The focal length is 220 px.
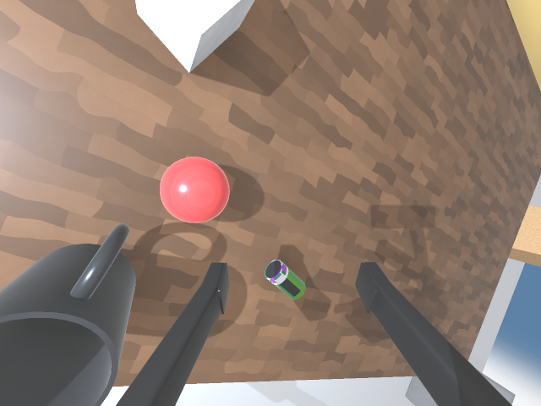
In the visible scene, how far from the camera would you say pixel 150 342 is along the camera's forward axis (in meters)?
0.221

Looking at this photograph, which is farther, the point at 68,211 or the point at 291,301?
the point at 291,301

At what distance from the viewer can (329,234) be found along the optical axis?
30.4 cm

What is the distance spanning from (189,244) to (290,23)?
254mm

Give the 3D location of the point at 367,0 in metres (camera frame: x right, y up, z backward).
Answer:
(0.119, 0.249, -0.269)

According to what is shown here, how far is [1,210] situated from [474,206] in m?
0.724

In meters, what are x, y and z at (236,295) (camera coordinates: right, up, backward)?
(-0.040, -0.108, -0.255)

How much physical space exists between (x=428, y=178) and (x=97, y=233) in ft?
1.573

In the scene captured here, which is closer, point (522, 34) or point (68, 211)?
point (68, 211)

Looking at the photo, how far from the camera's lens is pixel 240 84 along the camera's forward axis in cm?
21.8

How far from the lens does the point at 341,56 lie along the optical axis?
0.870ft

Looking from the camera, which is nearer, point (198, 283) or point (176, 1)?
point (176, 1)

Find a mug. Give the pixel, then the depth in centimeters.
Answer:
(64,347), 16.7 centimeters

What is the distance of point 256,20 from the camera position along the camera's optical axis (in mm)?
215

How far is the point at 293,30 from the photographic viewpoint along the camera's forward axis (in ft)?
0.766

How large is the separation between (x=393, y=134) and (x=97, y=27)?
35.7cm

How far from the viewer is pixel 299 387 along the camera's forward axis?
4.628 feet

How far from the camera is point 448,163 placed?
40.8 cm

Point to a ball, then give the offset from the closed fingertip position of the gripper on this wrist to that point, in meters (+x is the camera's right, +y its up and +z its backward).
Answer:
(194, 189), offset (-0.072, 0.060, -0.008)

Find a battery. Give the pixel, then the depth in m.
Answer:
(285, 279), 0.250 m
